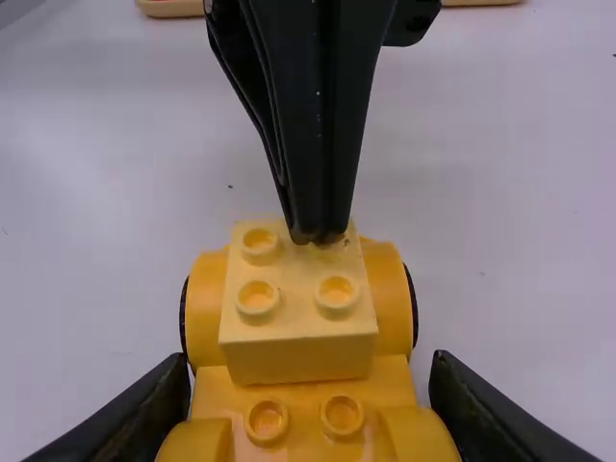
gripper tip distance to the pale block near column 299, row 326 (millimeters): 27
